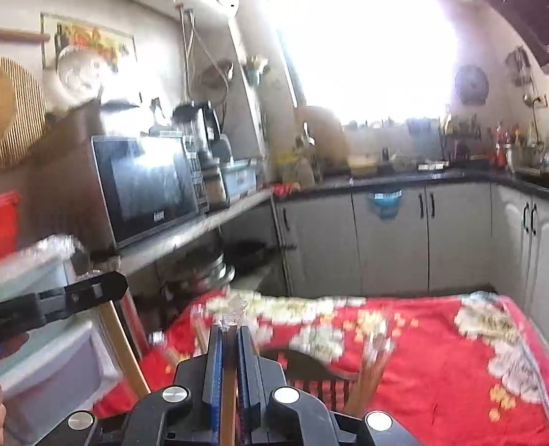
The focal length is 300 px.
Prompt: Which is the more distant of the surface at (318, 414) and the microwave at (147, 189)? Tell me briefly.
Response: The microwave at (147, 189) is further away.

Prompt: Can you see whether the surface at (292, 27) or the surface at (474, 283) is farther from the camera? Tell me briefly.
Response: It's the surface at (292, 27).

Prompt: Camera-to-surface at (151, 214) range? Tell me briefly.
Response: 74.2 cm, roughly.

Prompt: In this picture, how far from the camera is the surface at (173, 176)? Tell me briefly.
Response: Looks like 85.4 cm.

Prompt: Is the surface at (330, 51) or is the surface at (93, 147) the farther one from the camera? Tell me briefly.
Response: I think the surface at (330, 51).

